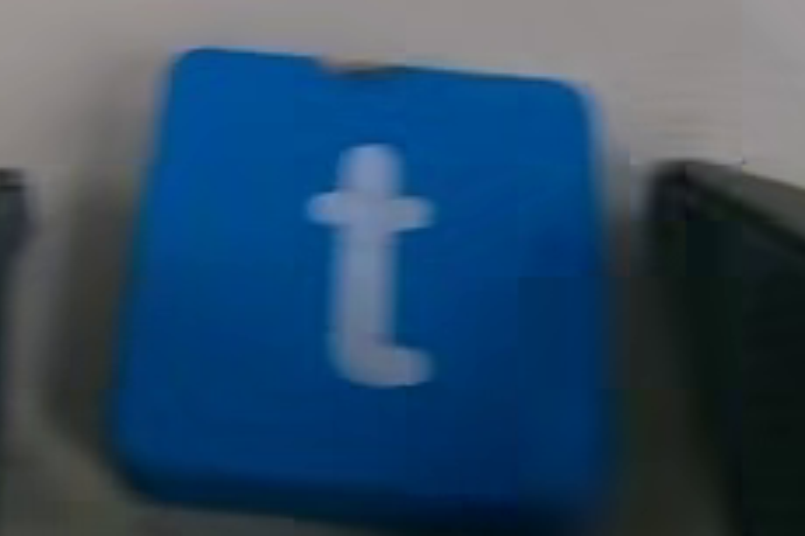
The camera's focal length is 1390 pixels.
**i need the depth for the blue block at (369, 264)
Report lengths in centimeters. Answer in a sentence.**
Looking through the camera, the blue block at (369, 264) is about 9.4 centimeters away.

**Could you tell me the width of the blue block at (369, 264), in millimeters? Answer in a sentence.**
Width-wise, the blue block at (369, 264) comes in at 32 millimeters.

